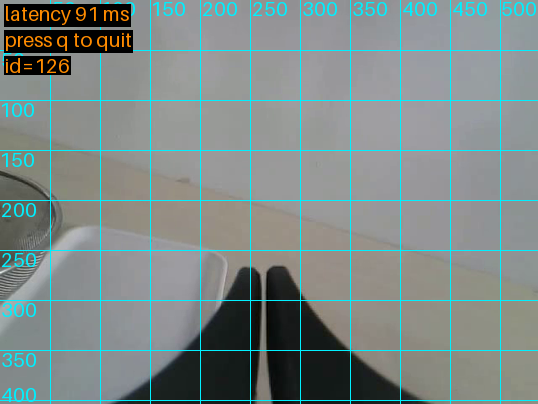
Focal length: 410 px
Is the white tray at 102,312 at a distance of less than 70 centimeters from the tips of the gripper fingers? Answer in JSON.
{"value": true}
